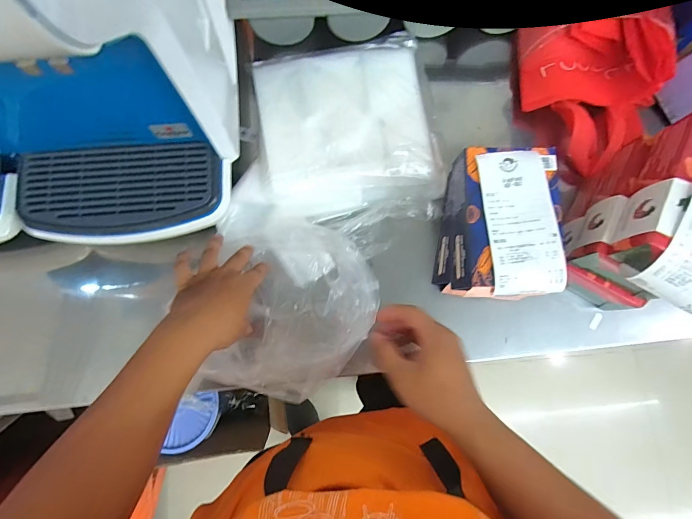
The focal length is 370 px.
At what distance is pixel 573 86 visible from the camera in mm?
569

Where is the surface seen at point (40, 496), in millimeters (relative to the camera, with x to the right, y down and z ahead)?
(-233, 181, 282)

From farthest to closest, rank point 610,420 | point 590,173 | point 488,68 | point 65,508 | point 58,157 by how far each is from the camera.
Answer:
point 610,420 → point 488,68 → point 590,173 → point 58,157 → point 65,508

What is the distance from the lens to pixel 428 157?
1.765ft

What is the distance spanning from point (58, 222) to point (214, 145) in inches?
8.71

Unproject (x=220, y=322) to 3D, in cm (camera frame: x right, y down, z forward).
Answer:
(-13.3, 6.6, 39.0)

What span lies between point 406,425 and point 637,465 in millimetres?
1397

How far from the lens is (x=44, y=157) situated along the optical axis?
18.73 inches

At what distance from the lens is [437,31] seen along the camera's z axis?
635 mm

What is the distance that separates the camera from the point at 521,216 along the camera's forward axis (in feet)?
1.449

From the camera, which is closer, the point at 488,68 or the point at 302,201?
the point at 302,201

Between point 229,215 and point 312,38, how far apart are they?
0.331 m

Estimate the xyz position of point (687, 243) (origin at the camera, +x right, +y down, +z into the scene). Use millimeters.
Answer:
(337, -16, 365)

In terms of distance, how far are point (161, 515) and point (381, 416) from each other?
1.005 meters

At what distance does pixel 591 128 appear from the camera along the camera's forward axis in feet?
1.818

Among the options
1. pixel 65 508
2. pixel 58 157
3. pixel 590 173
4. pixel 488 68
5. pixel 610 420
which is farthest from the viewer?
pixel 610 420

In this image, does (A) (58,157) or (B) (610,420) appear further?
(B) (610,420)

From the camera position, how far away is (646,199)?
407 mm

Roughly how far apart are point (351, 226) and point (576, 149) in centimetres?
36.2

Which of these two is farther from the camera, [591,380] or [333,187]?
[591,380]

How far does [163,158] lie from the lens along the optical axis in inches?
18.96

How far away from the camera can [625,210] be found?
0.429 m

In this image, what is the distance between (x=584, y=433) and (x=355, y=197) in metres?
1.538
